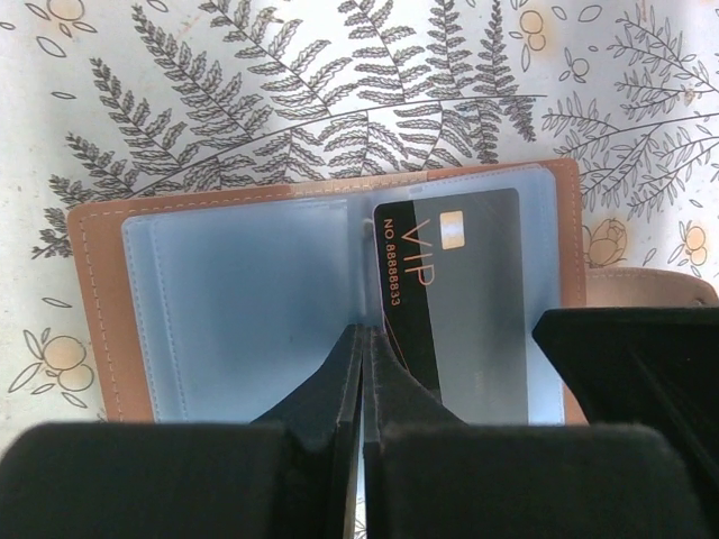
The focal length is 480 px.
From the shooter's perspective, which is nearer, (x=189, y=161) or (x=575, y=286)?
(x=189, y=161)

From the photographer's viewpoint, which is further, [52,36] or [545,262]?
[545,262]

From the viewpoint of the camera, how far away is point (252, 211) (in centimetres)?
13.6

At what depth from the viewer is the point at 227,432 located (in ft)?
0.109

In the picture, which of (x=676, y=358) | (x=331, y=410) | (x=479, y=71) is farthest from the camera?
(x=479, y=71)

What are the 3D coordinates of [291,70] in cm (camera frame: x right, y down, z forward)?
(-2.0, -5.8, 14.3)

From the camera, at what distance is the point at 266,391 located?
14.3cm

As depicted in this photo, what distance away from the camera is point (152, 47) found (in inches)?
5.20

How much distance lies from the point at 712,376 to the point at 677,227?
10.2cm

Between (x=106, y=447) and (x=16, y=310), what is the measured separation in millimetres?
122

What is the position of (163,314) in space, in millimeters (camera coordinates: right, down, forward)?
(-53, 12, 131)

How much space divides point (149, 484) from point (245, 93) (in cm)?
12.8

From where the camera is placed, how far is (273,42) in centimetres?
14.0

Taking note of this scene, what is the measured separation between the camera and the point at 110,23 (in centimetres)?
12.9

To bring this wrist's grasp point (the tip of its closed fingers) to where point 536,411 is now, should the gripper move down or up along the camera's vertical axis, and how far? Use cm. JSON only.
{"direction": "down", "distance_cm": 3.1}

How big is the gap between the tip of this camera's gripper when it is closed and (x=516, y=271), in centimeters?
5.6

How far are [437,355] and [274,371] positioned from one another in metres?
0.051

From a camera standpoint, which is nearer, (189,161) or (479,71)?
(189,161)

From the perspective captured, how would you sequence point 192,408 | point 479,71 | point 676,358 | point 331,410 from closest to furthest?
point 331,410
point 676,358
point 192,408
point 479,71

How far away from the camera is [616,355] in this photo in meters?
0.132

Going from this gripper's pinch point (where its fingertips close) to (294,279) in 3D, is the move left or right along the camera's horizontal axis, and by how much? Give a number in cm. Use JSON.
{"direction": "left", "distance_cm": 2.0}

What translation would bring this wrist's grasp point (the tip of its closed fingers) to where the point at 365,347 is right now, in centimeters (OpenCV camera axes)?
(0.0, -0.1, -2.8)

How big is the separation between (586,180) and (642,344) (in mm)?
73

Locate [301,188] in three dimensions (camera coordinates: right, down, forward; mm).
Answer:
(-17, -24, 146)

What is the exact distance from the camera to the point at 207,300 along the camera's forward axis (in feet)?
0.439

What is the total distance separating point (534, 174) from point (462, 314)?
5.4cm

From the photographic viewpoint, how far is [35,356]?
0.131 m
